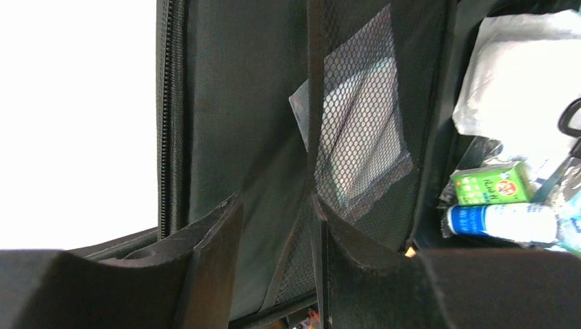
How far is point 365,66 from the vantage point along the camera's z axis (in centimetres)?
18.4

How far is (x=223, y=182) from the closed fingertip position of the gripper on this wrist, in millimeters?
29

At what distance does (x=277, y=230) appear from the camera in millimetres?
183

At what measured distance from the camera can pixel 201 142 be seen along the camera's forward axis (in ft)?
0.451

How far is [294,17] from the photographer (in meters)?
0.147

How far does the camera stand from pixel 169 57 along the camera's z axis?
0.378 ft

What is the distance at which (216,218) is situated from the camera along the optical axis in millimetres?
109

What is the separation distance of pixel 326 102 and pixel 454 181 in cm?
20.1

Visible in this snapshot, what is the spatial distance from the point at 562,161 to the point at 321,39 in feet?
0.768

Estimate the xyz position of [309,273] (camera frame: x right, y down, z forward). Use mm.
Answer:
(15, 79, 209)

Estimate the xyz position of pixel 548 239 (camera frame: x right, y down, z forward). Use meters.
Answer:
(0.215, 0.063, 0.240)

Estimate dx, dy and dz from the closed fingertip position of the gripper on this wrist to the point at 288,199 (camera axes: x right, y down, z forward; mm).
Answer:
(7, 3, 32)

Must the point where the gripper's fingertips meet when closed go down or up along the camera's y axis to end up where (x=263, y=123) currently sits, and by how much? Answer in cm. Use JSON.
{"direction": "up", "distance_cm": 4.0}

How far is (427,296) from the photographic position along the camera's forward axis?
3.1 centimetres

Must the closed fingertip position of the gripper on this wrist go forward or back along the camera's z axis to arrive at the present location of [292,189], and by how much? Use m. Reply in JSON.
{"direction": "forward", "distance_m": 0.031}

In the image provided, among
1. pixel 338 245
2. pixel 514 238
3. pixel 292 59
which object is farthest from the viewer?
pixel 514 238

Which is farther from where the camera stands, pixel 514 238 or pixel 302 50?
pixel 514 238

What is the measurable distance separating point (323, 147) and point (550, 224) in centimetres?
20.9

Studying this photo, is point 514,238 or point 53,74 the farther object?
point 514,238

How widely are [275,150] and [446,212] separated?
0.239 m

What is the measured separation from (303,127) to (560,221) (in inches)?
9.20

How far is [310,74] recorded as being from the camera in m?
0.161

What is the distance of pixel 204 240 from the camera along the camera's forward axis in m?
0.087

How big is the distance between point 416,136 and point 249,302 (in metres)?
0.173

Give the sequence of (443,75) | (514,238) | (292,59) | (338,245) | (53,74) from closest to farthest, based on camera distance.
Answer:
(338,245)
(292,59)
(53,74)
(443,75)
(514,238)

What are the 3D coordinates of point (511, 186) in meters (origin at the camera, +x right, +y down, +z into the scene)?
(0.199, 0.021, 0.259)

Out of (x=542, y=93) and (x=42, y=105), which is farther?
(x=542, y=93)
